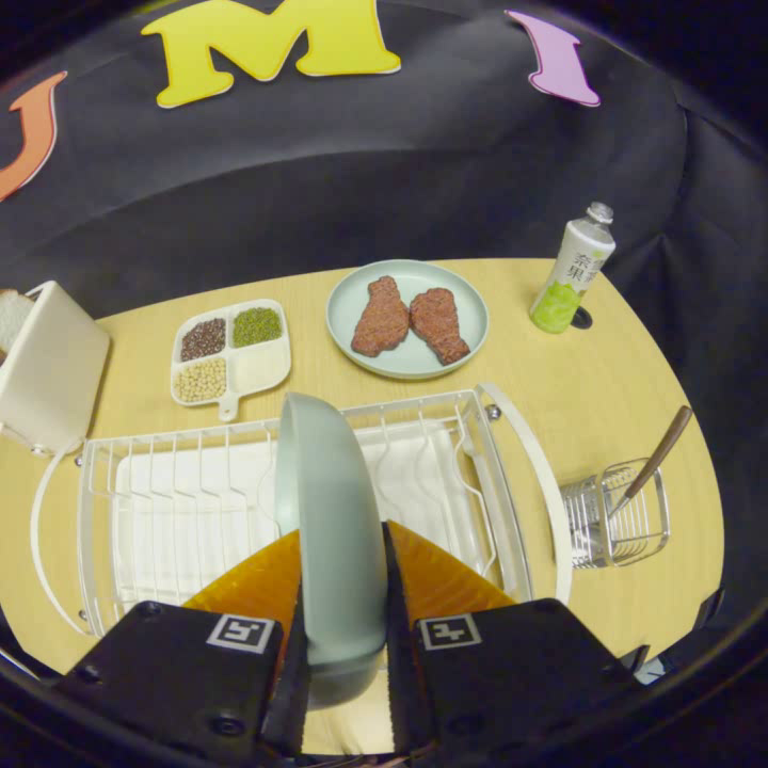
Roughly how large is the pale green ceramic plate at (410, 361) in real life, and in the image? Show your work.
Actual size ≈ 21.2 cm
Edges: (326, 319), (488, 319)
Apparent size = 488 - 326 = 162 px
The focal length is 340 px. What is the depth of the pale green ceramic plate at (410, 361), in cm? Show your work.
Distance = focal length * actual size / apparent size = 340 * 21.2 / 162 = 44.5 cm
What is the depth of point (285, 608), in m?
0.078
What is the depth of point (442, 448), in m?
0.334
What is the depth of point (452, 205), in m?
0.516
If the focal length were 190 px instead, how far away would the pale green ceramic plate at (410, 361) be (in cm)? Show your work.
Distance = focal length * actual size / apparent size = 190 * 21.2 / 162 = 24.9 cm
